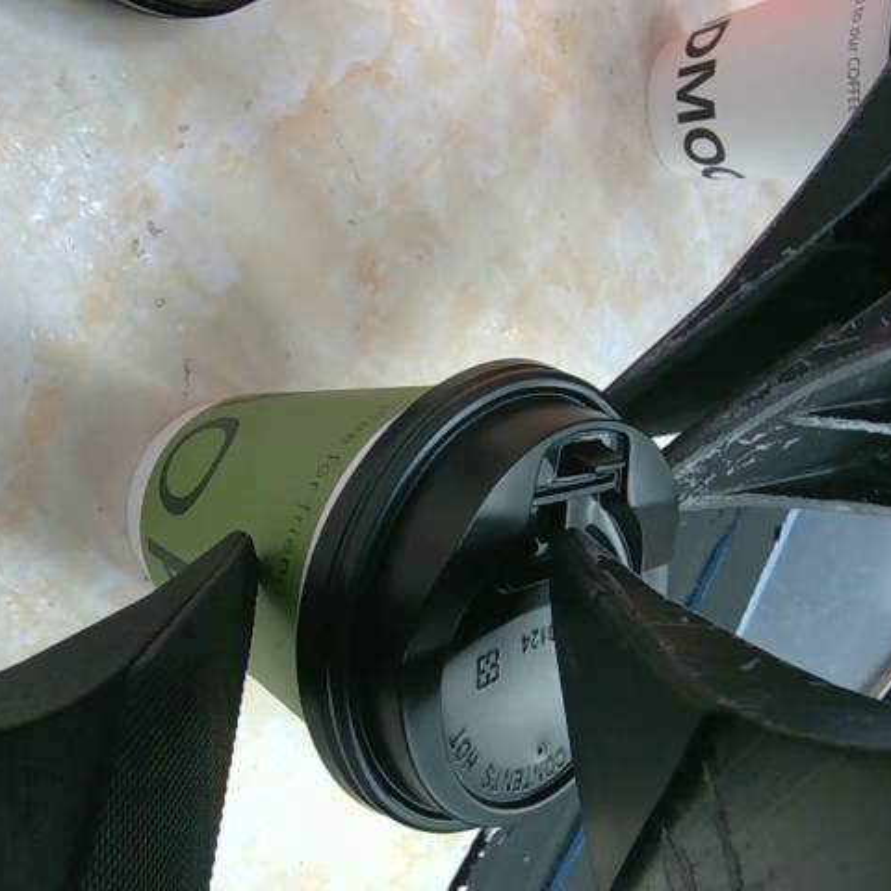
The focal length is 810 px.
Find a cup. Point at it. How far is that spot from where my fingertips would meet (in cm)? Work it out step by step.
Where the fingertips would meet: at (403, 550), depth ~ 14.9 cm
Cup: at (403, 492), depth ~ 13.1 cm
Forward = object depth - fingertip depth = 13.1 - 14.9 = -1.8 cm
Right of the fingertips ~ 0.0 cm
Down from the fingertips ~ -1.2 cm
Distance = sqrt(forward**2 + right**2 + down**2) = sqrt((-1.8)**2 + 0.0**2 + (-1.2)**2) = 2.2 cm
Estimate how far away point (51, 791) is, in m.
0.062
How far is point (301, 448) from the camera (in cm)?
16.0
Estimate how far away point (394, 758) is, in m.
0.130
